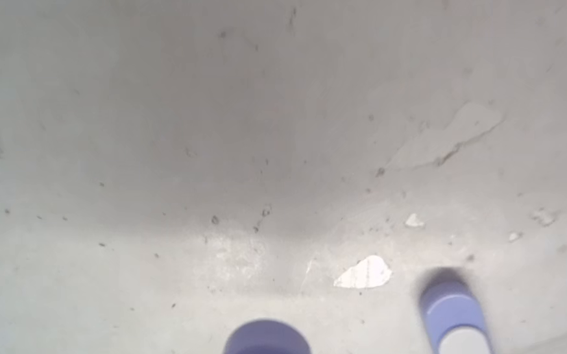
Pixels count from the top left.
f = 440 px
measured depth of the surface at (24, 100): 5.2 inches
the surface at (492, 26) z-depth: 4.8 inches
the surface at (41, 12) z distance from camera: 4.9 inches
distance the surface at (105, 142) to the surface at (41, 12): 1.4 inches
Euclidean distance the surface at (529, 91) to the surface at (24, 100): 5.8 inches
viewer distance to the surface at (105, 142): 5.3 inches
